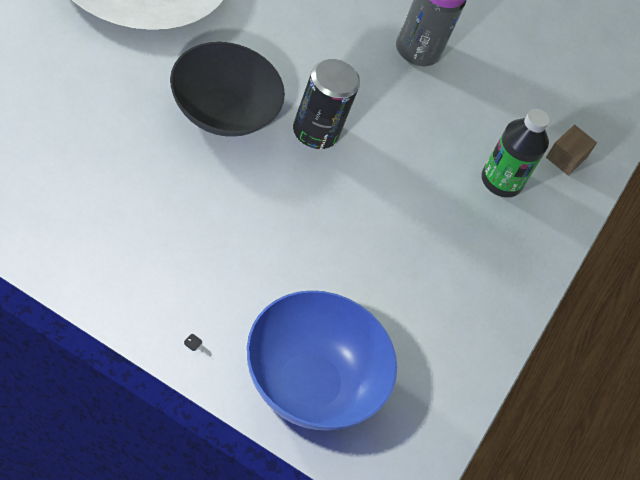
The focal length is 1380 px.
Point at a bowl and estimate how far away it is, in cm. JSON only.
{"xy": [227, 88], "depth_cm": 190.8}
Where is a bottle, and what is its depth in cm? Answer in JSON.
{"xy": [516, 154], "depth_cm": 184.7}
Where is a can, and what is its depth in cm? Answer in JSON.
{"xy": [326, 103], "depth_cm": 180.6}
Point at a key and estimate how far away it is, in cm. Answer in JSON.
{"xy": [196, 344], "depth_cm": 167.8}
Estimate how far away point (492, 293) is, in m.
1.828
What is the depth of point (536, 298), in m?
1.840
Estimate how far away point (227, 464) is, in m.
0.969
